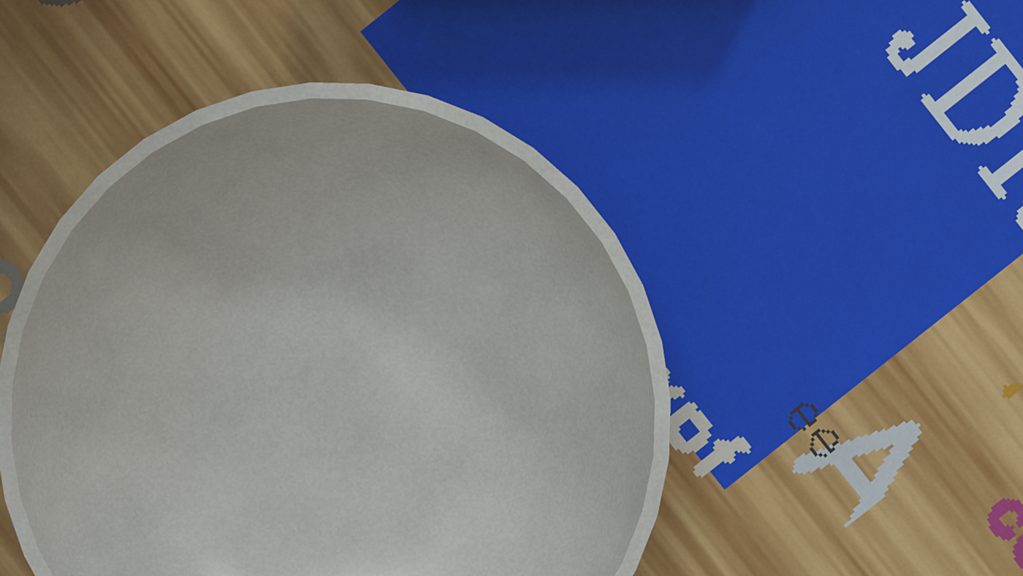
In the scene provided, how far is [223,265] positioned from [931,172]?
148mm

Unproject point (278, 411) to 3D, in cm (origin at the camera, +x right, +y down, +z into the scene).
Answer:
(-4.8, 2.6, 38.8)

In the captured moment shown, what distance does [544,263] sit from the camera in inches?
14.83

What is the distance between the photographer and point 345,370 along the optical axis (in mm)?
388

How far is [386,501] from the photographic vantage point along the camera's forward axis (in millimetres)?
389

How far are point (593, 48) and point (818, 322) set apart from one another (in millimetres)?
74

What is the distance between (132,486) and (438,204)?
85 millimetres

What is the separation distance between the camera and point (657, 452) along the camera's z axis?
35.7 centimetres

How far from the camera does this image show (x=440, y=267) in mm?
387

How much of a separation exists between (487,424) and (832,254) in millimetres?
80

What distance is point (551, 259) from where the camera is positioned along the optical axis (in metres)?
0.38

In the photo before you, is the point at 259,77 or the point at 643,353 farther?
the point at 259,77

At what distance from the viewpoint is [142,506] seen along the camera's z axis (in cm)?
38.2

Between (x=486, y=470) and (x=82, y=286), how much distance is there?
0.09 metres

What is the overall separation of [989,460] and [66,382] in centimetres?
19.1

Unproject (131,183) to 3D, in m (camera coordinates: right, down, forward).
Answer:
(-0.073, -0.020, 0.361)

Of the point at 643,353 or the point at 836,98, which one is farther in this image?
the point at 836,98

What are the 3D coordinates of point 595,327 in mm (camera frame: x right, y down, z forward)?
(17, 8, 373)

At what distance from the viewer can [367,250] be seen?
0.39 metres

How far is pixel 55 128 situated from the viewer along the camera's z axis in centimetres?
39.1
